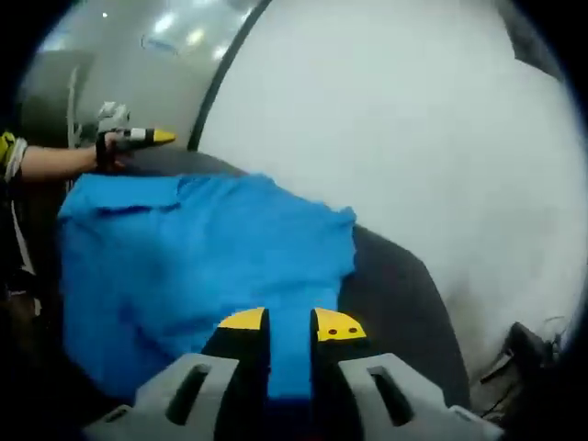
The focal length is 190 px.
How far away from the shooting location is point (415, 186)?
534 mm

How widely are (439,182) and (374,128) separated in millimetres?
287

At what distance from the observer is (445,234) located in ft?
1.636

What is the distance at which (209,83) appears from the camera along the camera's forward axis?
85.9 centimetres

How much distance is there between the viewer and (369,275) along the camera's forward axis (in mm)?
301

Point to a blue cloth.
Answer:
(202,266)

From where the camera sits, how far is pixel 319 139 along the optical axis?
0.672 meters

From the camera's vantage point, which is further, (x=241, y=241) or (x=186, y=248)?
(x=241, y=241)

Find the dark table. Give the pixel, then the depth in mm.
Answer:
[395, 285], 294 mm

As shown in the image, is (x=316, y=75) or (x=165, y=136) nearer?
(x=165, y=136)

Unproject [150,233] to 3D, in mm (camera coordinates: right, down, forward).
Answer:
(-162, 17, 178)

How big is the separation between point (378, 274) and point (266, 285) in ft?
0.748

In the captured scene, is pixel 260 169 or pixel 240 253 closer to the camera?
pixel 240 253

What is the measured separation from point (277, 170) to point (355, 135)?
33.4 centimetres

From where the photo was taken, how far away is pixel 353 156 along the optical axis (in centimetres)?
62.2

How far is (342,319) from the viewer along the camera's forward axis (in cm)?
9.2

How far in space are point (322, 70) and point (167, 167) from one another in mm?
683

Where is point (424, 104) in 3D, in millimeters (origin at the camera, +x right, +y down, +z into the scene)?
(456, -396, 463)

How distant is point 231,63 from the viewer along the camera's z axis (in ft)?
2.723
